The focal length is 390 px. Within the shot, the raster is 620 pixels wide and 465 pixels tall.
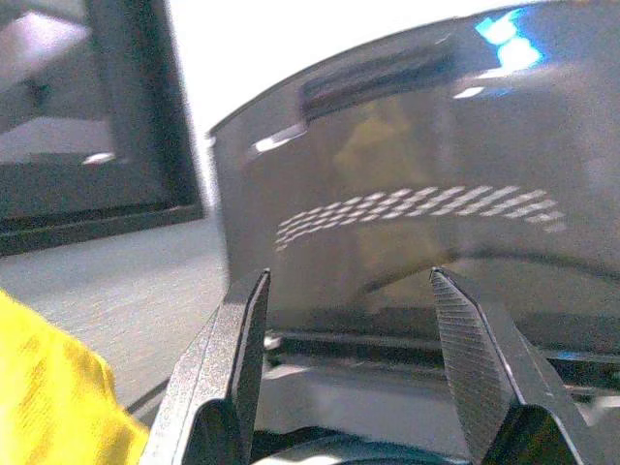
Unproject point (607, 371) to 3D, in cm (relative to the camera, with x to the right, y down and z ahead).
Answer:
(21.1, 10.2, 27.3)

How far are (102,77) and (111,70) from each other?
0.89 inches

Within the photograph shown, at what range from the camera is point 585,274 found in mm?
286

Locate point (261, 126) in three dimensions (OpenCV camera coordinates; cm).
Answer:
(-5.5, -11.3, 43.5)

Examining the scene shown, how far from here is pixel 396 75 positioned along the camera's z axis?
347 millimetres

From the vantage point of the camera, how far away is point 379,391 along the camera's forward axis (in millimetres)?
369

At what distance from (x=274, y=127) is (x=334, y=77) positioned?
86mm

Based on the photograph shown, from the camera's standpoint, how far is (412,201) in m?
0.35

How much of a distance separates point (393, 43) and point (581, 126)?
0.17 metres

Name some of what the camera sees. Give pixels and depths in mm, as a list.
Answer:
- lid (406, 194): 357 mm

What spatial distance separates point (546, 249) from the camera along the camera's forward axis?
0.982ft

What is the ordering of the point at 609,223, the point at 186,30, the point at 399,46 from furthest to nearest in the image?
the point at 186,30, the point at 399,46, the point at 609,223

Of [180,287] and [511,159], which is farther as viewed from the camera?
[180,287]

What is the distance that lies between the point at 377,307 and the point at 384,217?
0.09 metres

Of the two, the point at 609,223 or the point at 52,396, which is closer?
the point at 52,396

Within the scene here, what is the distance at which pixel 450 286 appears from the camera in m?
0.10

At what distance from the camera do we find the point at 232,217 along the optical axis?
468 millimetres

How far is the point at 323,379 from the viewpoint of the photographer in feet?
1.31
